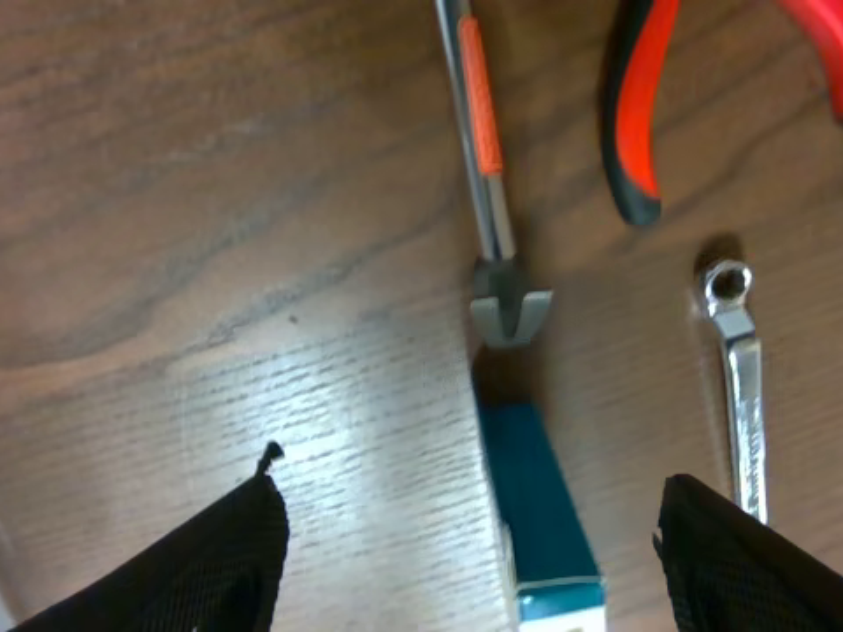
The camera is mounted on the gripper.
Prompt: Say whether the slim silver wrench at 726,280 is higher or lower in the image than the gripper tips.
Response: Higher

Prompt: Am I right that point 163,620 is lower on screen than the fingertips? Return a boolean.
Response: True

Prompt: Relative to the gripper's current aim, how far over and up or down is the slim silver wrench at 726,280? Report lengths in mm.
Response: right 82, then up 6

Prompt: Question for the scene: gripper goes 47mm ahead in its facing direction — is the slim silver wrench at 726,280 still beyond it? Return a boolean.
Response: True

